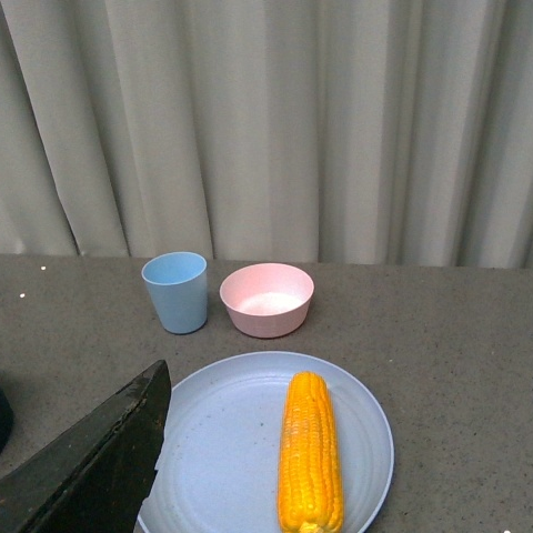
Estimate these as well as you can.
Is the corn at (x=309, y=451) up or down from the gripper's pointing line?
down
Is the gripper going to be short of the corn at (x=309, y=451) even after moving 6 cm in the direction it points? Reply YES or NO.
YES
